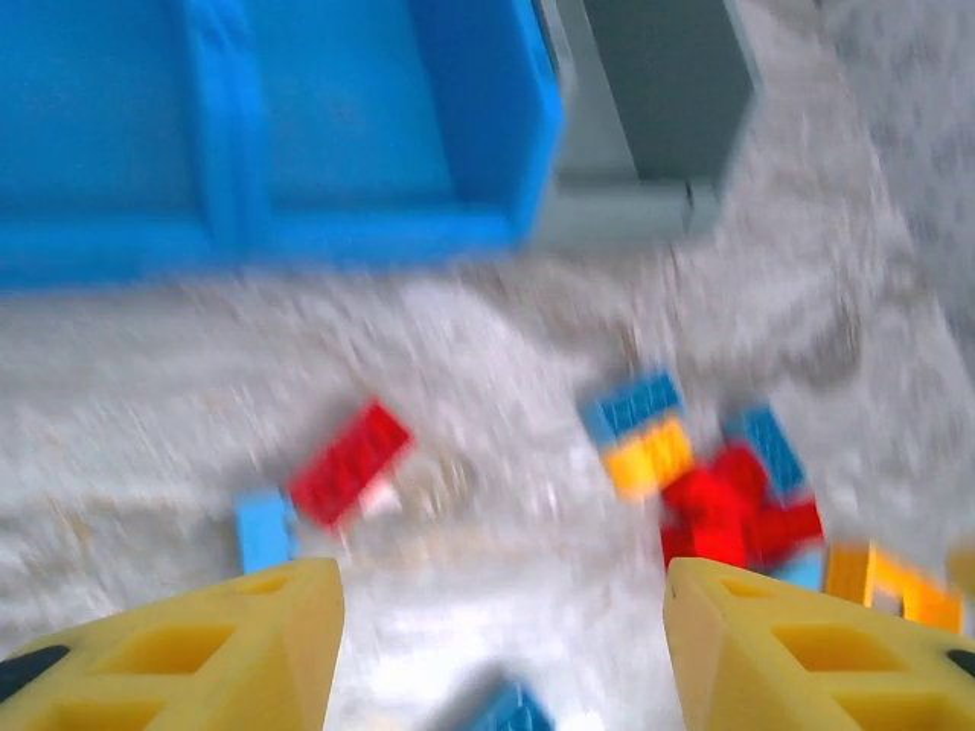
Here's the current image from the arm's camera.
The jaws are nearer to one of the blue brick at (x=756, y=427) and the grey bin at (x=658, y=75), namely the blue brick.
